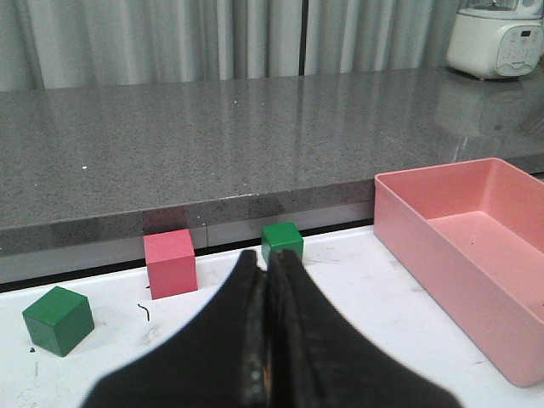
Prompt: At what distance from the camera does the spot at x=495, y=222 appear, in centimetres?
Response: Approx. 70.8 centimetres

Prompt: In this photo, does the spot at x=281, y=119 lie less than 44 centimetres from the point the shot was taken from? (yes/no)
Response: No

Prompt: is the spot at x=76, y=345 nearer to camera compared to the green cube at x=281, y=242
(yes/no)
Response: Yes

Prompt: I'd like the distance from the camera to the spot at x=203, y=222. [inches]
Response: Approx. 23.2 inches

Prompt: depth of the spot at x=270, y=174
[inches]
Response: Approx. 25.4 inches

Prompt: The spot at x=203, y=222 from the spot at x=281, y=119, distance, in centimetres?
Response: Approx. 35.9 centimetres

